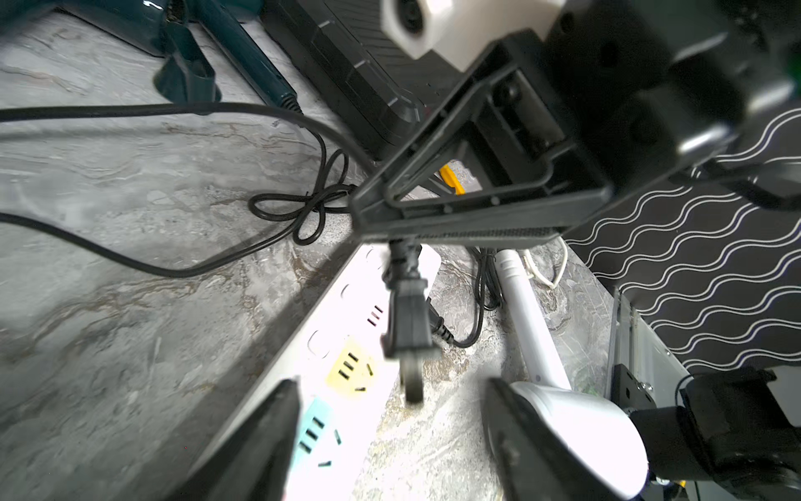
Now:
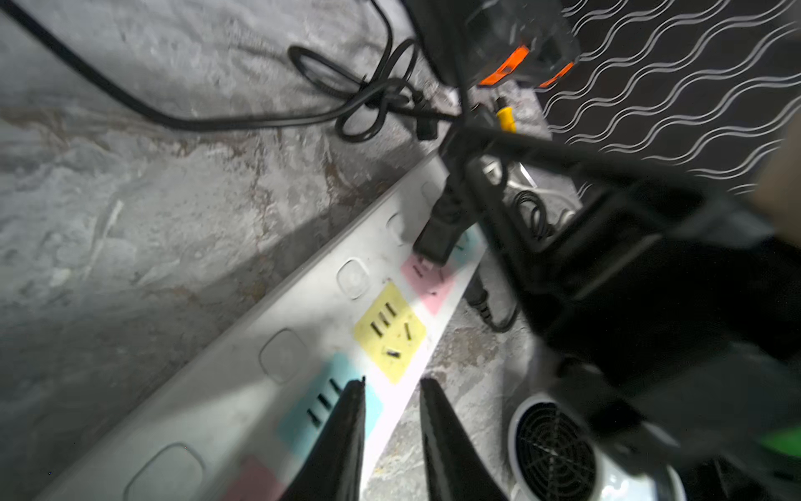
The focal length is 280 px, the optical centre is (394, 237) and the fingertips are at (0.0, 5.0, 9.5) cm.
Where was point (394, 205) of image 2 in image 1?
[346, 275]
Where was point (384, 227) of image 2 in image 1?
[339, 297]
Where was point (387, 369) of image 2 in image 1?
[357, 401]
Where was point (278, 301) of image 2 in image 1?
[269, 373]
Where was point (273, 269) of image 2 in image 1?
[266, 351]
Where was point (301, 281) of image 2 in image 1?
[282, 355]
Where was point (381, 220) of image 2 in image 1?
[336, 292]
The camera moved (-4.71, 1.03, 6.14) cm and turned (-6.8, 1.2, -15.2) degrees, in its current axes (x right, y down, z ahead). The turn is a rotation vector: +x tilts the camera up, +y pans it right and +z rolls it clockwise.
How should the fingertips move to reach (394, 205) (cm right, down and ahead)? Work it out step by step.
In image 1: (346, 275)
Lens distortion: small
Without the rotation = (346, 275) rotated by (6.8, -1.2, 15.2) degrees = (336, 227)
Parallax in x = 336 − 394 = -58 px
Pixels from centre = 336 − 394 = -58 px
Depth = (focal length × move right − pixels from centre × move ahead) ÷ parallax = (280 × (-4.71) − (-58) × 6.14) ÷ (-58) = (-1318.8 − (-356.12)) ÷ (-58) = -962.68 ÷ (-58) = 16.6 cm
Right of the camera = (x − centre x) × depth ÷ focal length = (394 − 394) × 16.6 ÷ 280 = 0.0 cm
Down from the camera = (y − centre y) × depth ÷ focal length = (205 − 237) × 16.6 ÷ 280 = -1.9 cm
From the fingertips = (right, down, depth) − fingertips = (0.0, -1.9, 16.6) − (0.0, 5.0, 9.5) = (0.0, -6.9, 7.1) cm
Between the fingers? no
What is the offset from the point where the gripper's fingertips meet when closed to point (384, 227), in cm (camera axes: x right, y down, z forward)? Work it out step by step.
In image 1: (339, 297)
Lens distortion: small
Without the rotation = (339, 297) rotated by (6.8, -1.2, 15.2) degrees = (324, 247)
Parallax in x = 324 − 384 = -60 px
Pixels from centre = 324 − 394 = -70 px
Depth = (focal length × move right − pixels from centre × move ahead) ÷ parallax = (280 × (-4.71) − (-70) × 6.14) ÷ (-60) = (-1318.8 − (-429.8)) ÷ (-60) = -889 ÷ (-60) = 14.8 cm
Right of the camera = (x − centre x) × depth ÷ focal length = (384 − 394) × 14.8 ÷ 280 = -0.5 cm
Down from the camera = (y − centre y) × depth ÷ focal length = (227 − 237) × 14.8 ÷ 280 = -0.5 cm
From the fingertips = (right, down, depth) − fingertips = (-0.5, -0.5, 14.8) − (0.0, 5.0, 9.5) = (-0.5, -5.5, 5.3) cm
Between the fingers? no
